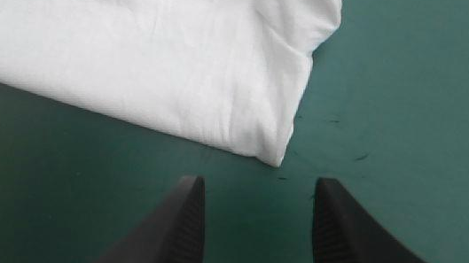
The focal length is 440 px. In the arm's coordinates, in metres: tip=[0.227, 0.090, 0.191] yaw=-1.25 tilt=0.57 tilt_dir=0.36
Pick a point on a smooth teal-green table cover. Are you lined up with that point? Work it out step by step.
Smooth teal-green table cover: pixel (419, 110)
Where the gripper would land: (260, 198)
Gap right in the image ≈ 0.084 m
Gap up in the image ≈ 0.048 m
Image right, in the arm's axes = (cos(yaw), sin(yaw)) = (cos(-1.25), sin(-1.25)) = (0.315, -0.949)
Image up, in the arm's axes = (-sin(yaw), cos(yaw)) = (0.949, 0.315)
Move = gap right * image right + gap up * image up = 0.084 * (0.315, -0.949) + 0.048 * (0.949, 0.315) = (0.072, -0.065) m
Goal = tip + move = (0.227, 0.090) + (0.072, -0.065) = (0.299, 0.025) m
Distance to move = sqrt(0.072^2 + (-0.065)^2) = 0.097 m
Lined up (within 0.02 m)? 0.097 >= 0.02, so no
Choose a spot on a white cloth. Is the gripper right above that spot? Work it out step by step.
White cloth: pixel (171, 17)
Where the gripper would land: (260, 198)
Gap right in the image ≈ -0.051 m
Gap up in the image ≈ 0.097 m
Image right, in the arm's axes = (cos(yaw), sin(yaw)) = (cos(-1.25), sin(-1.25)) = (0.315, -0.949)
Image up, in the arm's axes = (-sin(yaw), cos(yaw)) = (0.949, 0.315)
Move = gap right * image right + gap up * image up = -0.051 * (0.315, -0.949) + 0.097 * (0.949, 0.315) = (0.076, 0.079) m
Goal = tip + move = (0.227, 0.090) + (0.076, 0.079) = (0.303, 0.169) m
Distance to move = sqrt(0.076^2 + 0.079^2) = 0.110 m
Lined up (within 0.02 m)? 0.110 >= 0.02, so no
